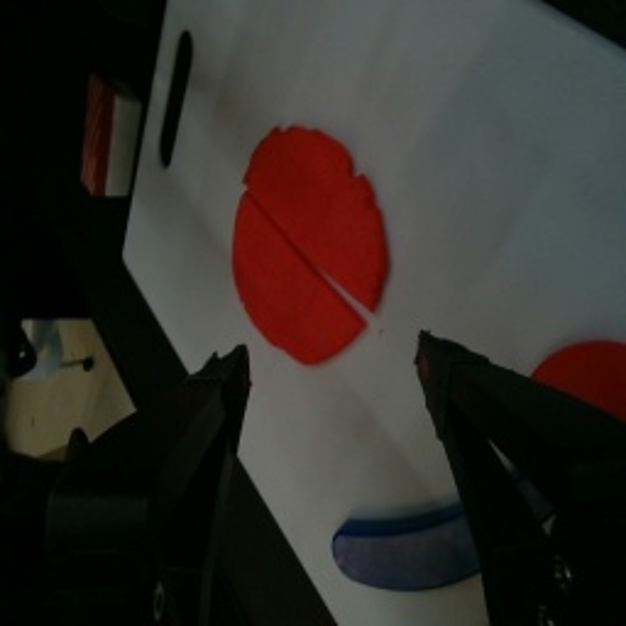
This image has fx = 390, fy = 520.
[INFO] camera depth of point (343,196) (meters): 0.215
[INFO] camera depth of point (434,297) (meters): 0.189
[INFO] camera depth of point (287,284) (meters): 0.246
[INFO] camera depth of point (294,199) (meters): 0.237
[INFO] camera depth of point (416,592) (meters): 0.210
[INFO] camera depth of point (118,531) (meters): 0.069
